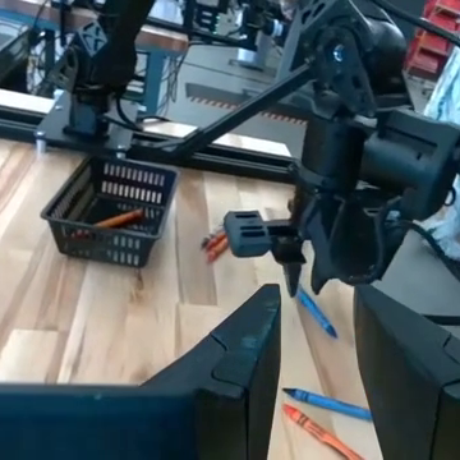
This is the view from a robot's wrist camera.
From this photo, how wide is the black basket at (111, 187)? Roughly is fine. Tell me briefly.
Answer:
5 in, roughly.
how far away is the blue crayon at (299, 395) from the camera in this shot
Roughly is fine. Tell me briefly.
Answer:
Roughly 14 in.
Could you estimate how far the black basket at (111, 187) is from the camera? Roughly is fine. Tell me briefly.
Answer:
The black basket at (111, 187) sits about 21 in away.
